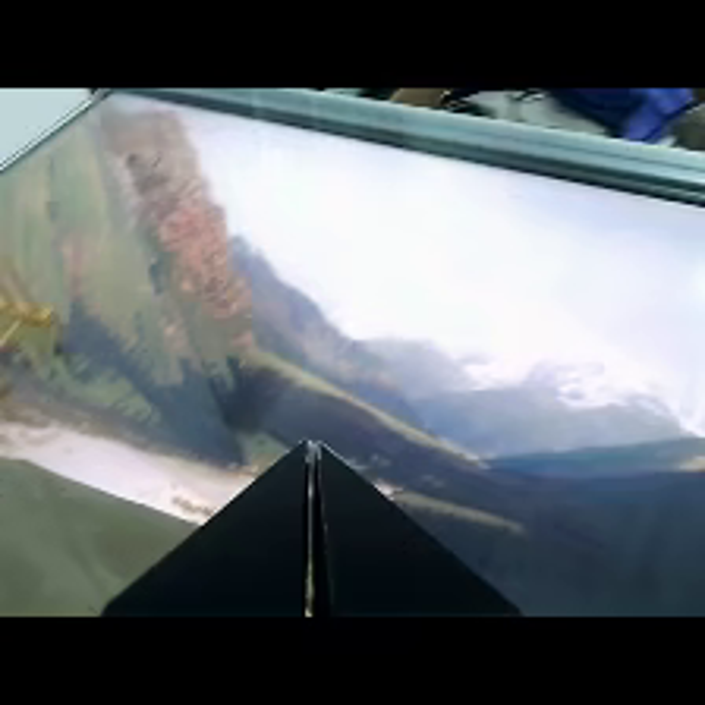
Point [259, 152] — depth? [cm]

102.5 cm

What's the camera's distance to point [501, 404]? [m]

0.664 m

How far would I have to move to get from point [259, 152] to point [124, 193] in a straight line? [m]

0.200 m

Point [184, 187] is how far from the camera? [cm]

100.5 cm

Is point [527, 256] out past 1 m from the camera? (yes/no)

no

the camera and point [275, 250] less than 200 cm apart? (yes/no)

yes

